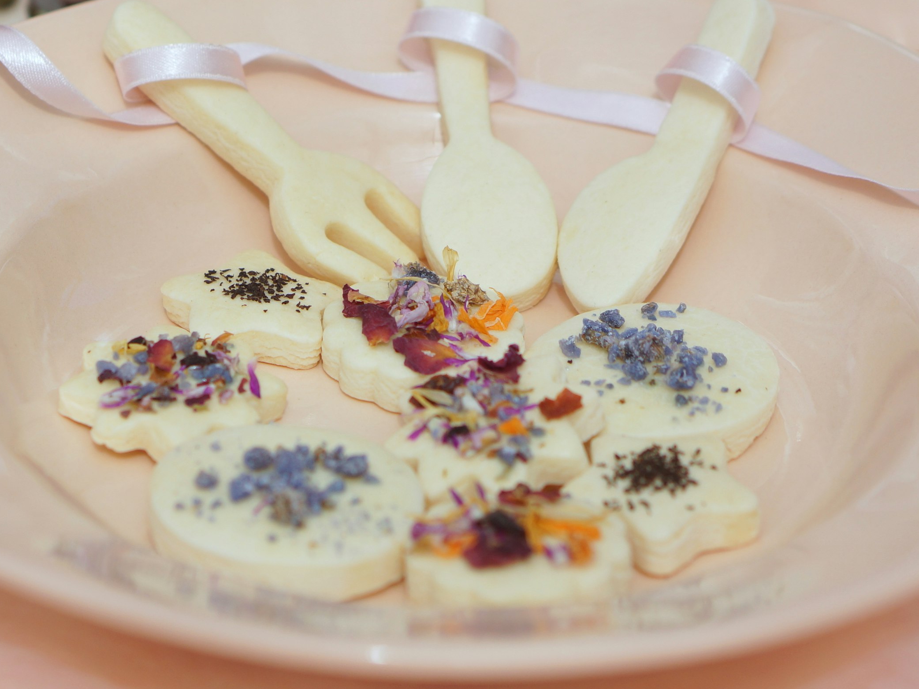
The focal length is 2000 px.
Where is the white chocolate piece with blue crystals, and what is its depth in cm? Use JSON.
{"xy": [285, 510], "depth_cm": 33.5}
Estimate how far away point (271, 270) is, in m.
0.41
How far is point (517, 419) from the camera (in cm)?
36.0
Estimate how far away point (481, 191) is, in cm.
40.9
